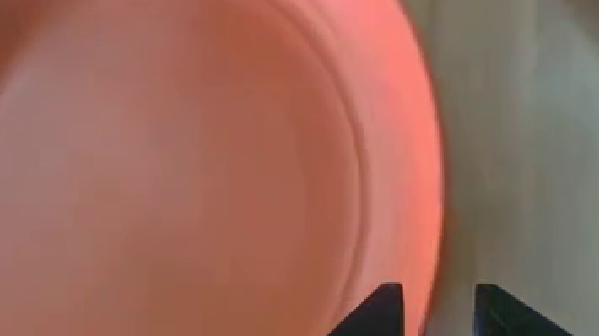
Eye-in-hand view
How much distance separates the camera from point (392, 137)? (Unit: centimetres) 13.7 cm
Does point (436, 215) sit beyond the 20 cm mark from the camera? No
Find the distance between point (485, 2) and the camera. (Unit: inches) 5.8 in
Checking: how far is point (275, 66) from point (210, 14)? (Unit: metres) 0.027 m
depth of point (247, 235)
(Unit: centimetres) 15.7 cm
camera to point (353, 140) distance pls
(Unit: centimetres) 14.9 cm
